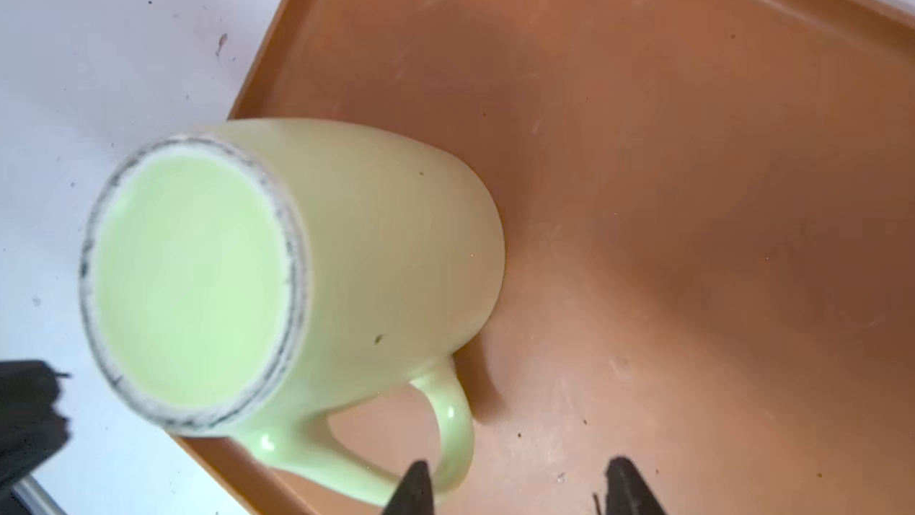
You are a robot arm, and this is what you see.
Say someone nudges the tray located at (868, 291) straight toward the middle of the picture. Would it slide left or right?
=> Left.
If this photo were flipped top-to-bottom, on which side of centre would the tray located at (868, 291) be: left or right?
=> Right.
